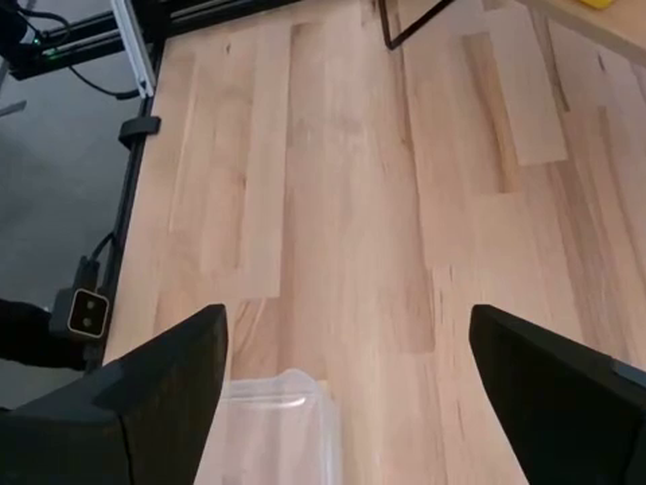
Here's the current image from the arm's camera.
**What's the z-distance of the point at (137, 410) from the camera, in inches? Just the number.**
2.4

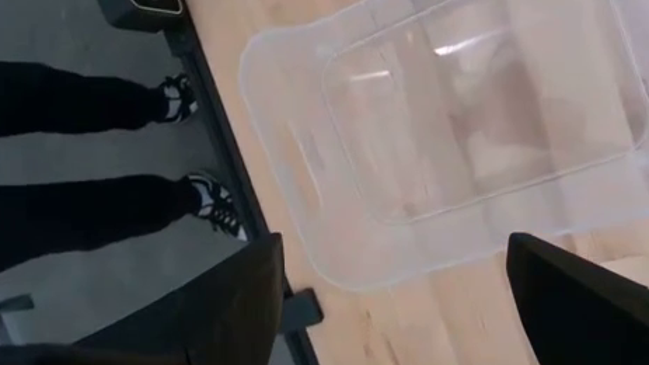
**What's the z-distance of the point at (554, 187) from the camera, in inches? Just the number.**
10.2

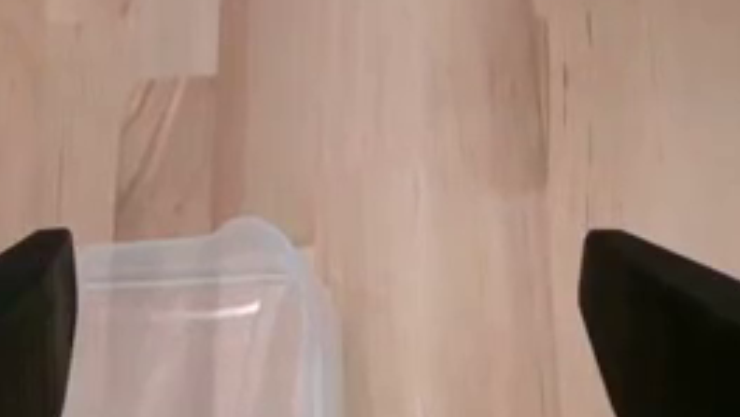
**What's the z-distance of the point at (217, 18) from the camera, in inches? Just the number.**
16.0

